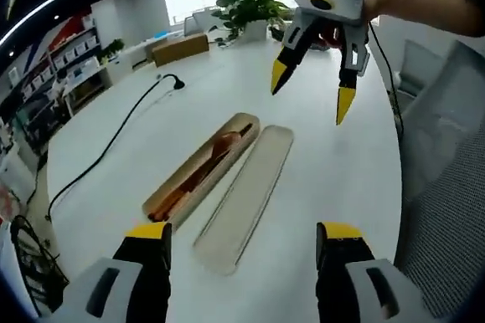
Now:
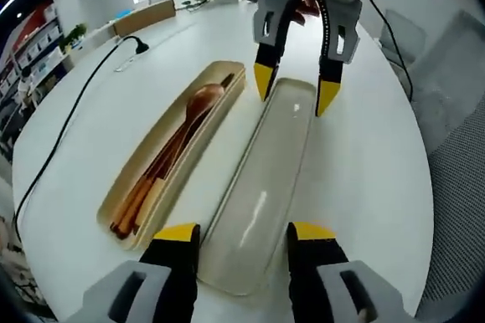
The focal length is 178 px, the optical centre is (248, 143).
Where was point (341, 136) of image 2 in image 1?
[320, 175]
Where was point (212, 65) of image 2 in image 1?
[236, 115]
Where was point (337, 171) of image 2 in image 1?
[309, 201]
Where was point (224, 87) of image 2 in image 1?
[242, 135]
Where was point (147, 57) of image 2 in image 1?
[183, 93]
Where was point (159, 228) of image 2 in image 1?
[184, 222]
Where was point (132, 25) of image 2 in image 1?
[169, 55]
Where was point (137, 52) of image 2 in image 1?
[175, 88]
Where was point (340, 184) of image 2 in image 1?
[310, 210]
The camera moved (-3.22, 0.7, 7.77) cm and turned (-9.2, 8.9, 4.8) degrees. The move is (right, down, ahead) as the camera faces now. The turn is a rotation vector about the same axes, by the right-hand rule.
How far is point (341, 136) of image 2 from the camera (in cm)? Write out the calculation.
Same point in image 1: (320, 175)
Lens distortion: too large to triangulate
Depth ≈ 16.6 cm
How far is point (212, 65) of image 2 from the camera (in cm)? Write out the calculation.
Same point in image 1: (236, 115)
Lens distortion: too large to triangulate
Depth ≈ 21.0 cm
